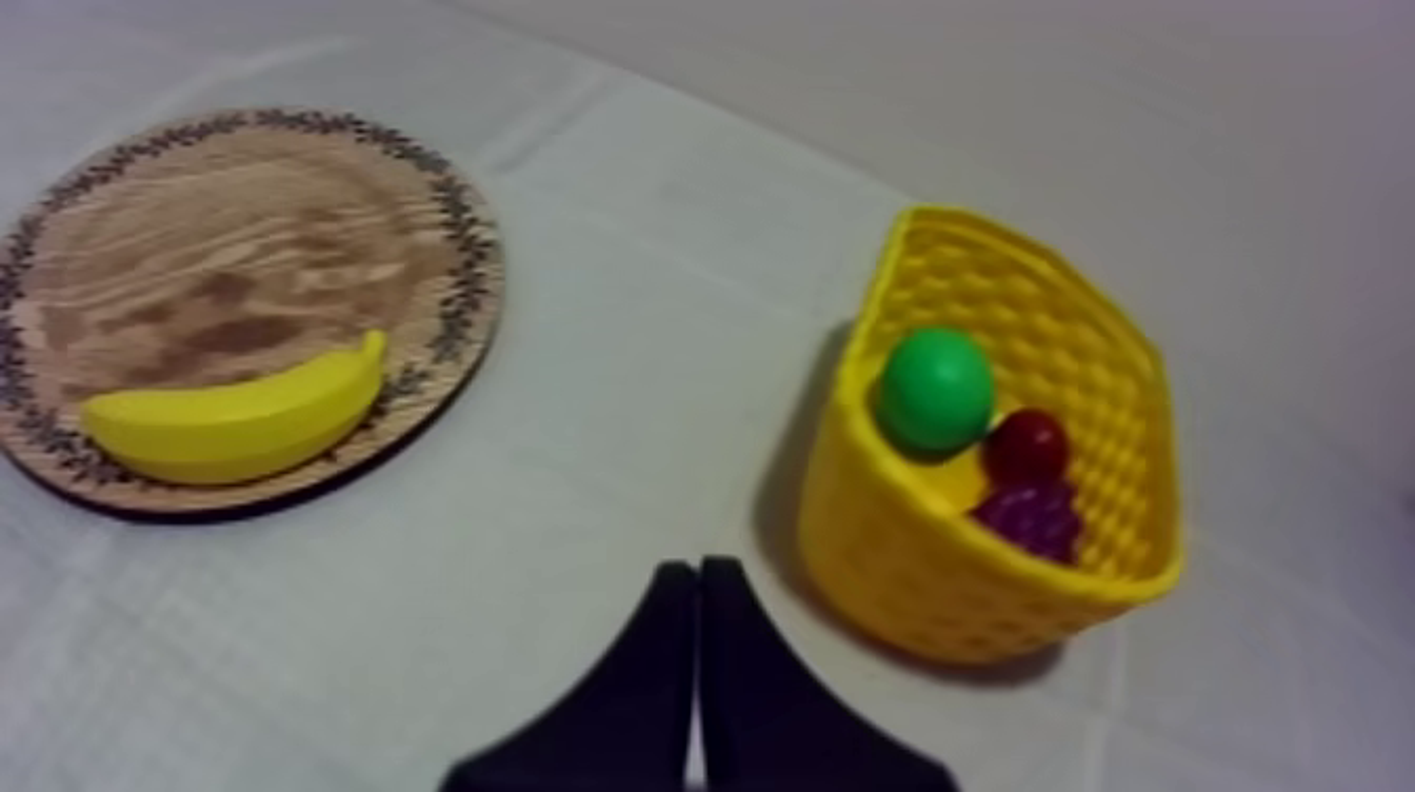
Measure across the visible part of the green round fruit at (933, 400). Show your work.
Actual size ≈ 6.9 cm
Opposite edges: (933, 327), (933, 458)
Size in the image = 458 - 327 = 131 px
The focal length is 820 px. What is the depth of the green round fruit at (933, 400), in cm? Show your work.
Depth = focal length · actual size / size in the image = 820 · 6.9 / 131 = 43.2 cm
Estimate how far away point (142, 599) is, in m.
0.25
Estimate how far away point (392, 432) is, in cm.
33.0
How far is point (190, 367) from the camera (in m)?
0.32
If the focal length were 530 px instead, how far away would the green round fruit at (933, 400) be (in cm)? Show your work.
Depth = focal length · actual size / size in the image = 530 · 6.9 / 131 = 27.9 cm
